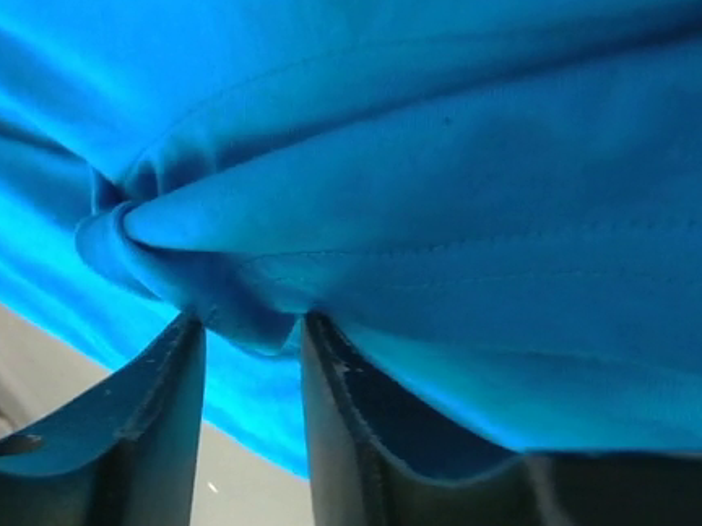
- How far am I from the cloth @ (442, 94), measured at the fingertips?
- I'd put it at 76 mm.
